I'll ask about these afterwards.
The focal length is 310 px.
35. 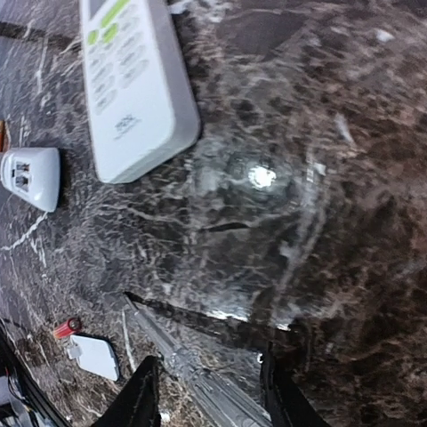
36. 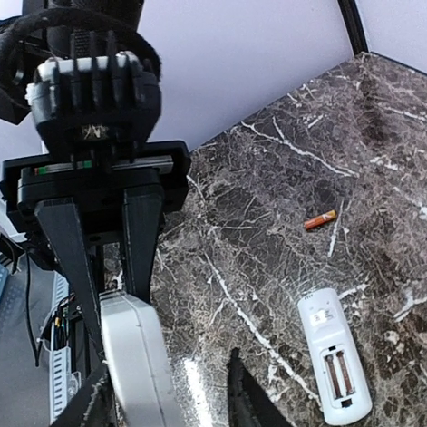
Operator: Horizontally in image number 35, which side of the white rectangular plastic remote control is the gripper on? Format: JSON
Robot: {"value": "right"}
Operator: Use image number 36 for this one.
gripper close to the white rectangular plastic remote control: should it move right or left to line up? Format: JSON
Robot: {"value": "right"}
